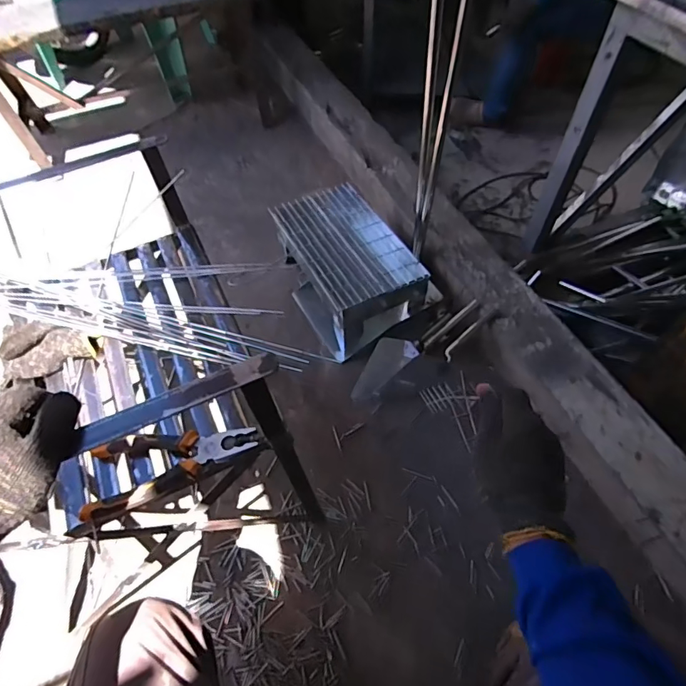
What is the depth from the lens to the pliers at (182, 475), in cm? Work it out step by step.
Opposite edges: (79, 513), (267, 445)
Physical size parallel to the image plane ≈ 22.5 cm
Apparent size = √((267 - 79)² + (513 - 445)²) = 200 px
Focal length ≈ 470 px
Distance = focal length · physical size / apparent size = 470 · 22.5 / 200 = 52.9 cm
